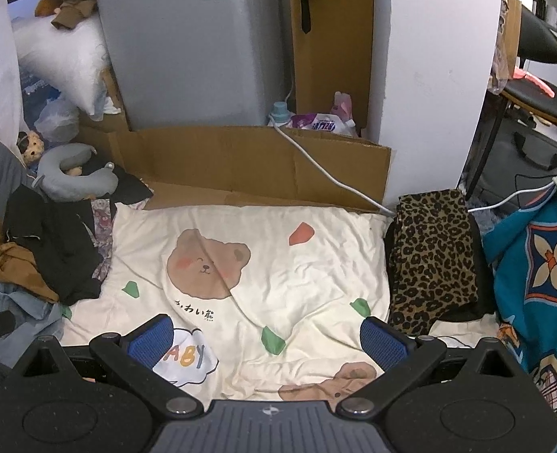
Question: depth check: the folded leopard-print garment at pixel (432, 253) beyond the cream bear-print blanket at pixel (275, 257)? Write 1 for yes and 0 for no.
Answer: 0

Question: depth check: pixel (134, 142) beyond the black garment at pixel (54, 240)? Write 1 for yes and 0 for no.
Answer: 1

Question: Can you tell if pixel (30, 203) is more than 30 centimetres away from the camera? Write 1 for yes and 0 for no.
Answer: 1

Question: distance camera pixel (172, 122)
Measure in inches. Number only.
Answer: 33.4

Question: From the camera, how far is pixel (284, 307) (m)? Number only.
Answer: 0.620

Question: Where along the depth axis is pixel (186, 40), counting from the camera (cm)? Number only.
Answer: 65.4

